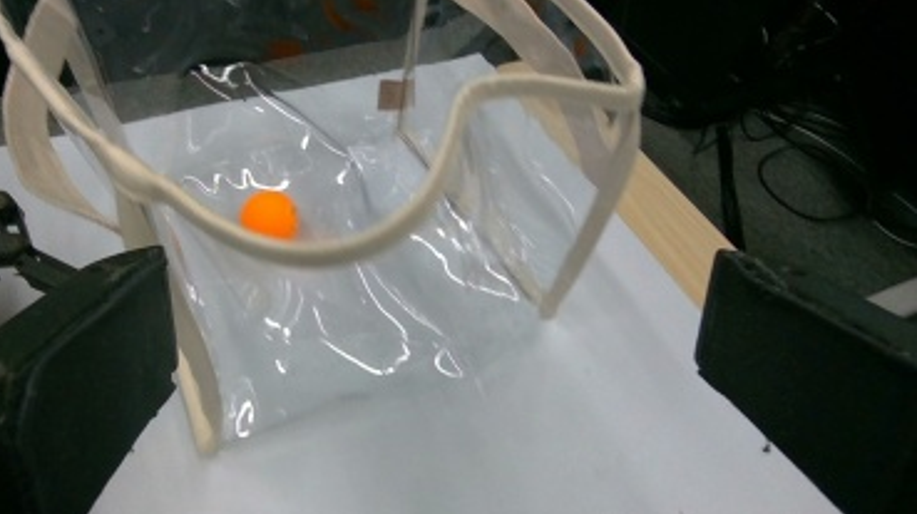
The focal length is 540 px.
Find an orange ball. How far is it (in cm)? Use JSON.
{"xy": [267, 214], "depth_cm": 35.6}
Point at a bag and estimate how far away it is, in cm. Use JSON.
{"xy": [341, 117], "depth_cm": 46.5}
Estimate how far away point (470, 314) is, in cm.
36.8
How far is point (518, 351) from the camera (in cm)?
35.5
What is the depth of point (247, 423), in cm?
30.8
